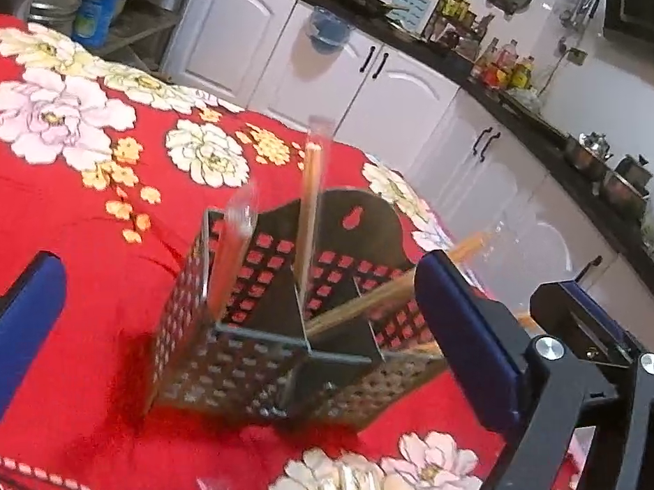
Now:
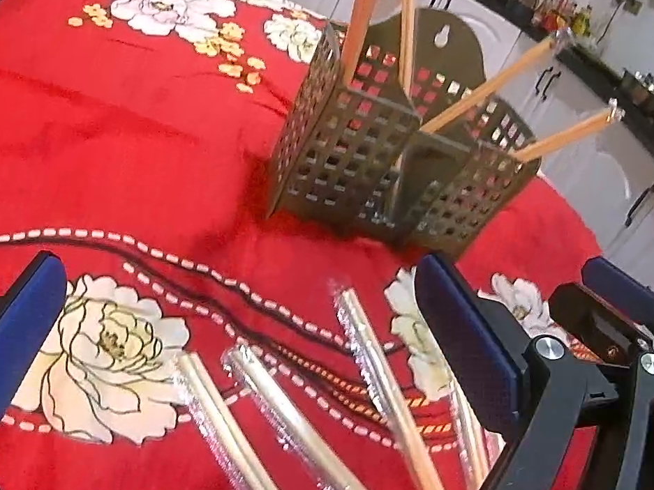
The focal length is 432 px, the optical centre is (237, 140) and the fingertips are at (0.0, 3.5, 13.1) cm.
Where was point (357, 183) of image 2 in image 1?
[239, 389]
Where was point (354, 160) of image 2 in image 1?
[234, 375]
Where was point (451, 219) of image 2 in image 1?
[352, 403]
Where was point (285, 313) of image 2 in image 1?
out of view
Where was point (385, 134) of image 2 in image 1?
[267, 357]
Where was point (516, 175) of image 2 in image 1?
[424, 368]
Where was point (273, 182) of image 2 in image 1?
[150, 377]
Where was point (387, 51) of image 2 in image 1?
[282, 238]
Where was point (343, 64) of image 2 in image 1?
[211, 301]
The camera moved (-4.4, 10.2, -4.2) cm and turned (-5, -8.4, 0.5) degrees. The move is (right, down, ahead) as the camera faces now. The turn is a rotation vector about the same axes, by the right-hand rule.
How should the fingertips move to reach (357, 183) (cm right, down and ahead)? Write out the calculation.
Same point in image 1: (239, 389)
Lens distortion: too large to triangulate
Depth ≈ 28.0 cm
Right of the camera ≈ 8.0 cm
Down from the camera ≈ 2.9 cm
From the fingertips = (right, down, depth) - fingertips = (8.0, 2.9, 28.0) - (0.0, 3.5, 13.1) = (8.0, -0.6, 14.9) cm
If I closed now, would that point be between the fingertips? no
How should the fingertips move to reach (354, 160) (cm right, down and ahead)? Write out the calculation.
Same point in image 1: (234, 375)
Lens distortion: too large to triangulate
Depth ≈ 27.0 cm
Right of the camera ≈ 7.5 cm
Down from the camera ≈ 1.3 cm
From the fingertips = (right, down, depth) - fingertips = (7.5, 1.3, 27.0) - (0.0, 3.5, 13.1) = (7.5, -2.2, 13.9) cm
If I closed now, would that point be between the fingertips? no
